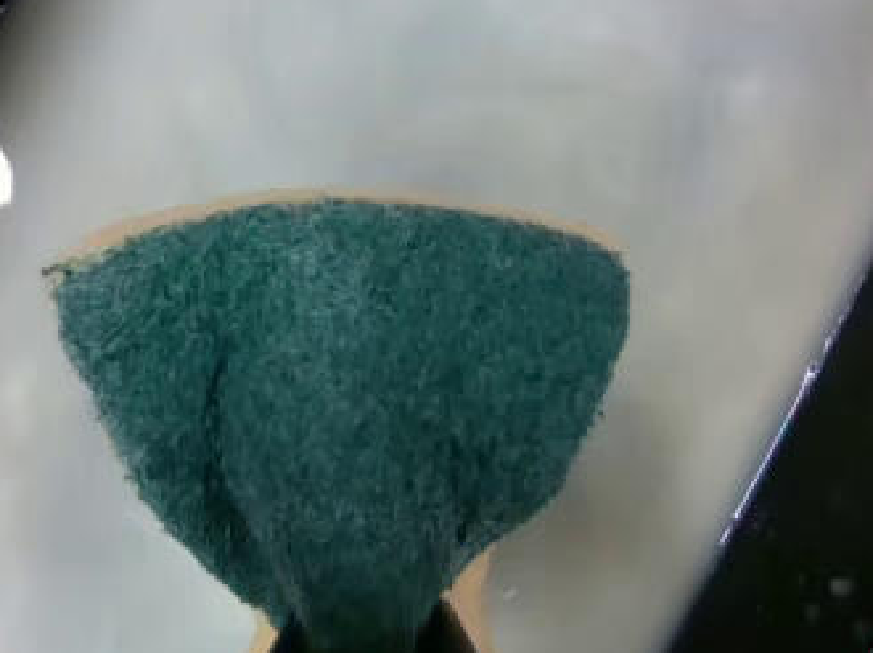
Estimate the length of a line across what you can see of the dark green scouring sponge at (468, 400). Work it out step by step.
Actual size ≈ 4.9 cm
Opposite edges: (200, 558), (626, 308)
Apparent size = √((626 - 200)² + (558 - 308)²) = 494 px
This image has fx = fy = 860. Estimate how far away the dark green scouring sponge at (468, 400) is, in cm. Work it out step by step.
Distance = focal length · actual size / apparent size = 860 · 4.9 / 494 = 8.5 cm
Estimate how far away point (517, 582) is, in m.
0.173
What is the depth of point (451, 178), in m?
0.165
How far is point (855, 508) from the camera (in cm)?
15.5
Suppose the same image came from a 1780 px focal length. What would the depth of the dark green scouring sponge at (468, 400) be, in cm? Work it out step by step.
Distance = focal length · actual size / apparent size = 1780 · 4.9 / 494 = 17.7 cm
